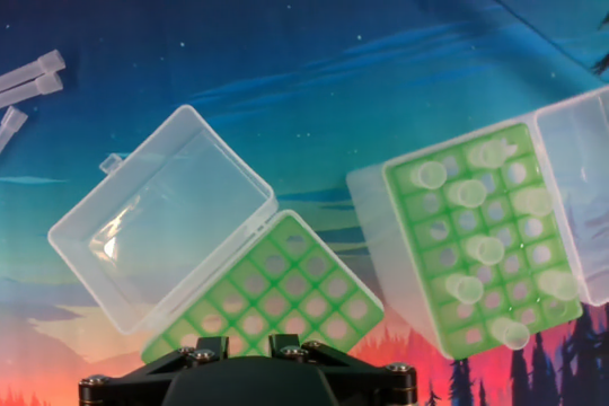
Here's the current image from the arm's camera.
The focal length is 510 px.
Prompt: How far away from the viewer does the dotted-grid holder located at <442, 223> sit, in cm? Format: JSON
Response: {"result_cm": 29.8}

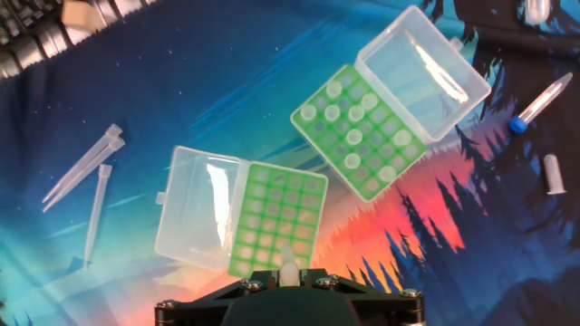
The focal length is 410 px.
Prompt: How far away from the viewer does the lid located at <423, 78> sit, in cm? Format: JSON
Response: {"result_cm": 55.8}

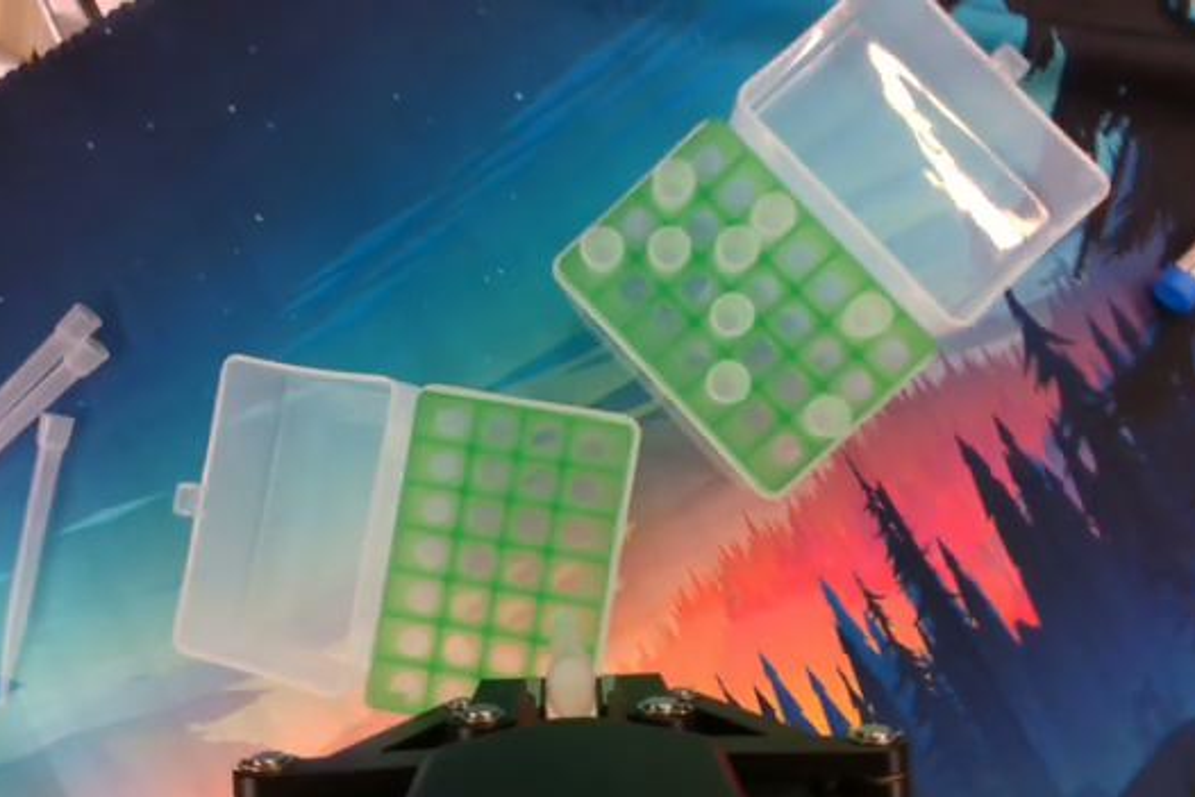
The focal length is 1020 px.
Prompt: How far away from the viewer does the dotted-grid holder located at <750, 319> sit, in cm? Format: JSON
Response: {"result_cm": 37.0}

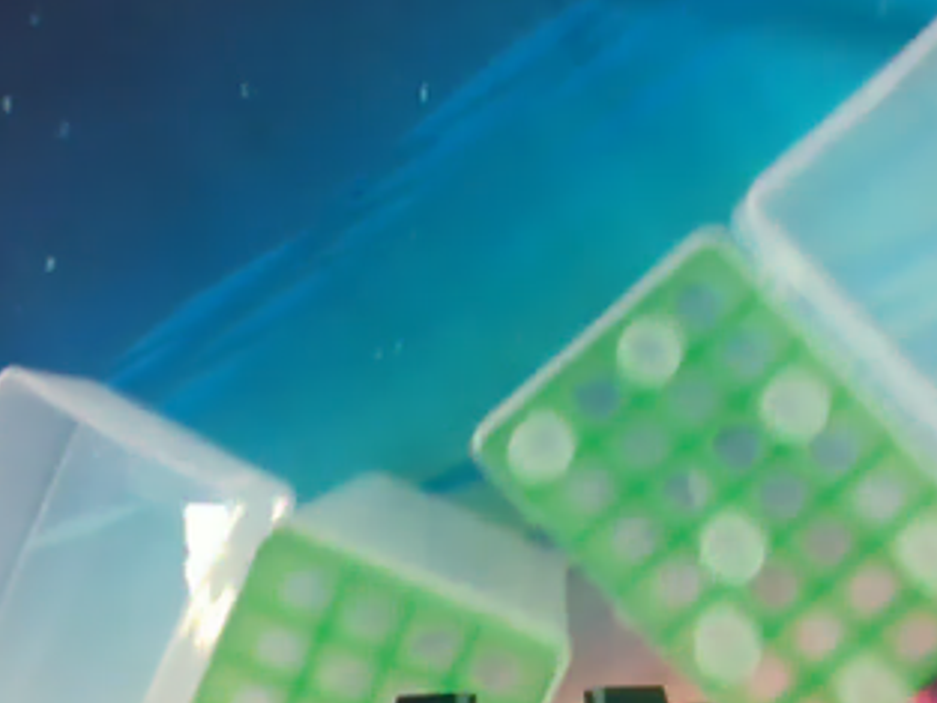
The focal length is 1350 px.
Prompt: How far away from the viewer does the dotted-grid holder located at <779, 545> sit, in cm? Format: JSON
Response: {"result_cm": 34.4}

